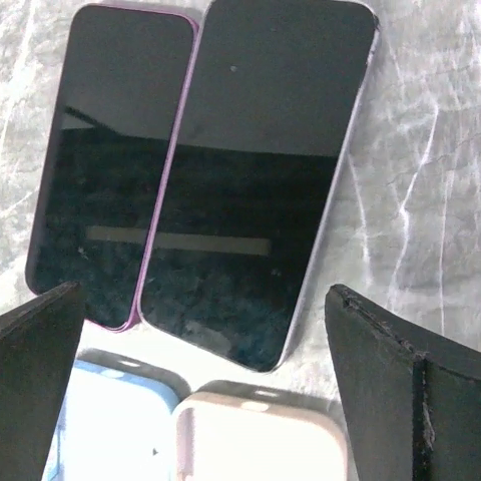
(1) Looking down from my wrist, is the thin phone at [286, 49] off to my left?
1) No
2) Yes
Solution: 1
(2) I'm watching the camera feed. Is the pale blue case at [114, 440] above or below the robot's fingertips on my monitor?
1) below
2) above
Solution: 1
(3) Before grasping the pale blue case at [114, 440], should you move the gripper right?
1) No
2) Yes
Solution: 1
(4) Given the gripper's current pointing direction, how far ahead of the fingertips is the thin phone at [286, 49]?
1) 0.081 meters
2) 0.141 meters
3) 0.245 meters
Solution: 1
